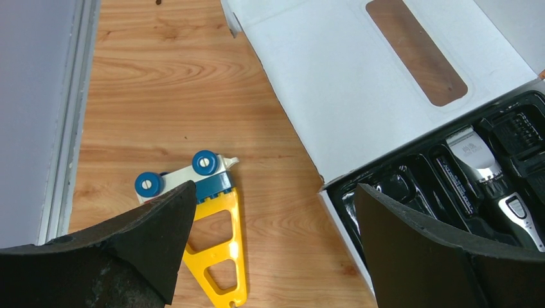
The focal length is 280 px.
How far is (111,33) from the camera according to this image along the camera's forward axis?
391 millimetres

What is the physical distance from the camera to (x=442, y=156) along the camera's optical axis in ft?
0.957

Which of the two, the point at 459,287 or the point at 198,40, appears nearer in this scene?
the point at 459,287

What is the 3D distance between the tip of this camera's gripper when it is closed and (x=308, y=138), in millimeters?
150

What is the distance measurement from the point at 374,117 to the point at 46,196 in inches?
18.04

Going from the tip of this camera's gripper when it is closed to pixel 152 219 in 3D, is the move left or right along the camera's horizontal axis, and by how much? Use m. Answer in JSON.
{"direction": "left", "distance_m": 0.042}

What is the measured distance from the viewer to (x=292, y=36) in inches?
12.63

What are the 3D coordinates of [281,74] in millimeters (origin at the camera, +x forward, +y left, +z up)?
(310, -5, 92)

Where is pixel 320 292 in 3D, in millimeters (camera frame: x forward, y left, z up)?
(316, -49, -155)

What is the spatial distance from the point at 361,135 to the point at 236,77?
0.184 meters

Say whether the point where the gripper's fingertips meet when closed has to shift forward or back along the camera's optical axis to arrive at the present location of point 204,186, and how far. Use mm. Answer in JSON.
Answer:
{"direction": "forward", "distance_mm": 148}

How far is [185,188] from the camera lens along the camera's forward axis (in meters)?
0.130

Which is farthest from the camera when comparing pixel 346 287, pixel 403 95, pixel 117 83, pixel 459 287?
pixel 117 83

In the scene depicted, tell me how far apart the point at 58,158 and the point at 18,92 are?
0.325 feet

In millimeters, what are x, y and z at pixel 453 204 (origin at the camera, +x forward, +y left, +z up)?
(283, -181, -49)

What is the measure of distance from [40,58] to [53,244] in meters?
0.461

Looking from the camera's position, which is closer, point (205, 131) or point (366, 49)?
point (366, 49)

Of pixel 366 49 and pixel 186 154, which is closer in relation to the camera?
pixel 366 49

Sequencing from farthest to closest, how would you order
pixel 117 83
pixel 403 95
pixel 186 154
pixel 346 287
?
1. pixel 117 83
2. pixel 186 154
3. pixel 346 287
4. pixel 403 95

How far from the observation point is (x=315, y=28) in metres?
0.321

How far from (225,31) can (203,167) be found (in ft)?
0.689

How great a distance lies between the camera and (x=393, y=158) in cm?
29.4

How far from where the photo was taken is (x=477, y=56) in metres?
0.302

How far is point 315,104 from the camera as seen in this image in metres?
0.299

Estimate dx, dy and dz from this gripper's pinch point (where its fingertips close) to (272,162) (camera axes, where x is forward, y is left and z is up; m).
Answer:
(0.198, 0.005, 0.010)

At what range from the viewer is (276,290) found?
318 mm
